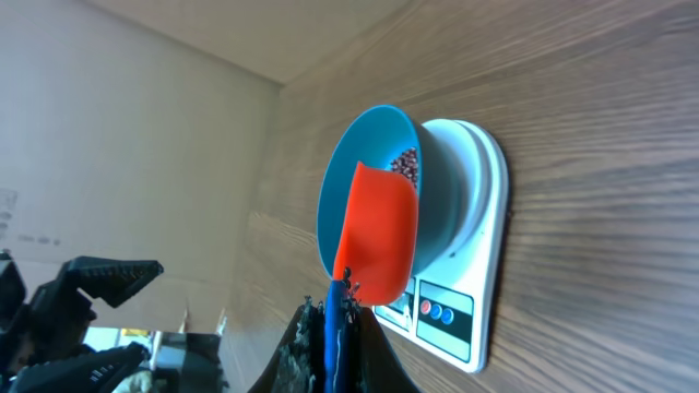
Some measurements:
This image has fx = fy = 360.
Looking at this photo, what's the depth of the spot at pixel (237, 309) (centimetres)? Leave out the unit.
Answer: 93.4
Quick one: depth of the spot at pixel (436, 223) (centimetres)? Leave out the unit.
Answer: 26.9
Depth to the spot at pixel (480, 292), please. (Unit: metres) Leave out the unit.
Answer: 0.285
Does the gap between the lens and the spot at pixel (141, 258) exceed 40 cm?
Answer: Yep
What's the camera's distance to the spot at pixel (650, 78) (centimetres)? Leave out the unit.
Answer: 23.4
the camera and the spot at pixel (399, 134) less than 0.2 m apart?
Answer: Nope
